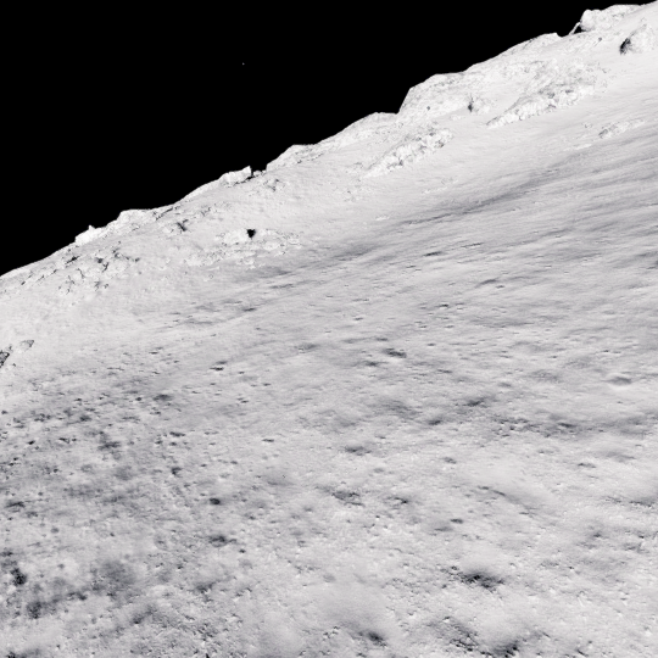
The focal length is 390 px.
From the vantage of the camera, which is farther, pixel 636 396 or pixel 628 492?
pixel 636 396

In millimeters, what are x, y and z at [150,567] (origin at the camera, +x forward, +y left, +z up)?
(9352, 4222, -5574)

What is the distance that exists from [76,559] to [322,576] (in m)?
6.57

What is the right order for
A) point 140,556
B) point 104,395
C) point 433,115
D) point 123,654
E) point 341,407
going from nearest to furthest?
point 123,654, point 140,556, point 341,407, point 104,395, point 433,115

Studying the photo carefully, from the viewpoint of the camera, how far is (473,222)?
2588 centimetres

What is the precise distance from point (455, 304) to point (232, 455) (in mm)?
10619

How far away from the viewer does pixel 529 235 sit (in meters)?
20.4

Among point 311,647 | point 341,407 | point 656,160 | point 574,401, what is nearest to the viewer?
point 311,647

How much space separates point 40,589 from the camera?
31.1ft

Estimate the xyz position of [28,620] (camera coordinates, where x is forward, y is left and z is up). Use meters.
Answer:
(8.82, 6.73, -6.49)

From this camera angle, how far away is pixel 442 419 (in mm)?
11274

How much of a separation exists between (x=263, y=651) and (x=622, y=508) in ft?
23.8

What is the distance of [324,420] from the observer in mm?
12427

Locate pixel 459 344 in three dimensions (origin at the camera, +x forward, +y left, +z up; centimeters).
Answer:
(1415, -462, -49)

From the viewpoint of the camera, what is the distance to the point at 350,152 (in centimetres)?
5259

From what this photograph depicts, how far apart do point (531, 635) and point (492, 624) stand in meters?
0.57

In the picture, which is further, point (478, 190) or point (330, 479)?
point (478, 190)

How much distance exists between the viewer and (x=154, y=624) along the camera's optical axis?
26.8 ft

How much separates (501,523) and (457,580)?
1.51 m

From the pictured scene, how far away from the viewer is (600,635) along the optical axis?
21.4 feet

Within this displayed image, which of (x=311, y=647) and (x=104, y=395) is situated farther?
(x=104, y=395)

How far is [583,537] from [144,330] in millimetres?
25554

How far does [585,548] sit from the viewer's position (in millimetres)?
7615
